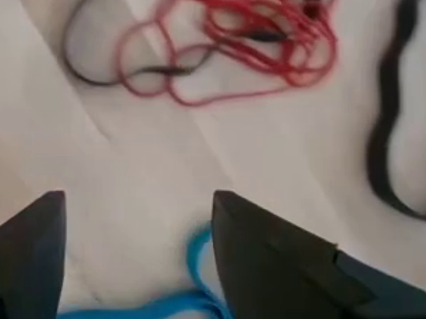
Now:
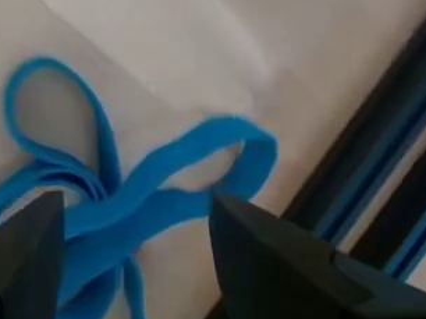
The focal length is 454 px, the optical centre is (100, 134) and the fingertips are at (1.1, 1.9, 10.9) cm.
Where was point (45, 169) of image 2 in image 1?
[202, 299]
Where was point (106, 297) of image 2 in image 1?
out of view
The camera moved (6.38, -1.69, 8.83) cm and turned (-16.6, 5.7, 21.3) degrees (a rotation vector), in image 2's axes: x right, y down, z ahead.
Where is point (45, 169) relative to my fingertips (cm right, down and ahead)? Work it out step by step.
Match in image 1: (202, 299)
Lens distortion: small
With the camera's turn undone = (202, 299) rotated by (16.6, -5.7, -21.3) degrees = (178, 125)
Parallax in x = 178 - 45 = 133 px
Pixels from centre = 178 - 100 = 78 px
Depth = (focal length * move right - pixels from centre * move ahead) / parallax = (454 * 6.38 - 78 * 8.83) / 133 = (2896.52 - 688.74) / 133 = 2207.78 / 133 = 16.6 cm
Right of the camera = (x - centre x) * depth / focal length = (45 - 100) * 16.6 / 454 = -2.0 cm
Down from the camera = (y - centre y) * depth / focal length = (169 - 134) * 16.6 / 454 = 1.3 cm
From the fingertips = (right, down, depth) - fingertips = (-2.0, 1.3, 16.6) - (1.1, 1.9, 10.9) = (-3.1, -0.6, 5.7) cm
Between the fingers? no
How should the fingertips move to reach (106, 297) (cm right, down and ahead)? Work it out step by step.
Match in image 1: out of view, so can't triangulate
Estimated depth: about 17.6 cm
Right of the camera = (x - centre x) * depth / focal length = (106 - 100) * 17.6 / 454 = 0.2 cm
Down from the camera = (y - centre y) * depth / focal length = (297 - 134) * 17.6 / 454 = 6.3 cm
From the fingertips = (right, down, depth) - fingertips = (0.2, 6.3, 17.6) - (1.1, 1.9, 10.9) = (-0.9, 4.4, 6.7) cm
Between the fingers? no
